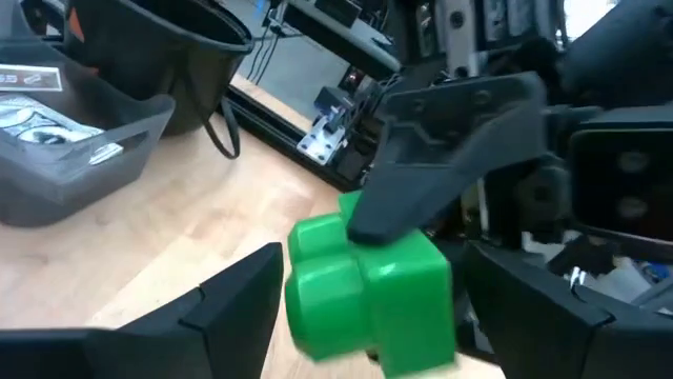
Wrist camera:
Which has the lower depth value, the surface at (221, 296) or the surface at (460, 284)?
Answer:
surface at (221, 296)
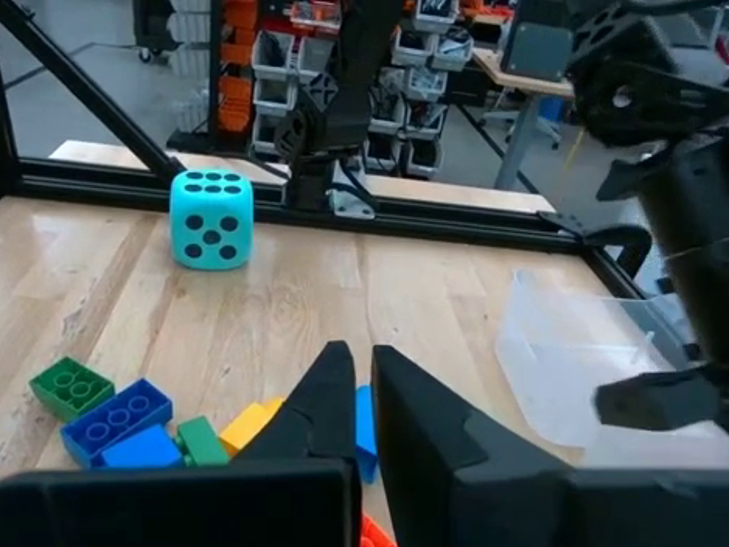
Which has the lower depth value, the surface at (692, 246) or the surface at (580, 431)?
Answer:
surface at (692, 246)
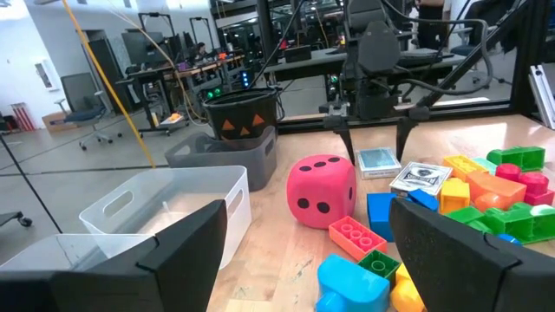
Which has the lower depth value, the surface at (491, 193) or the surface at (101, 179)?
Answer:
surface at (491, 193)
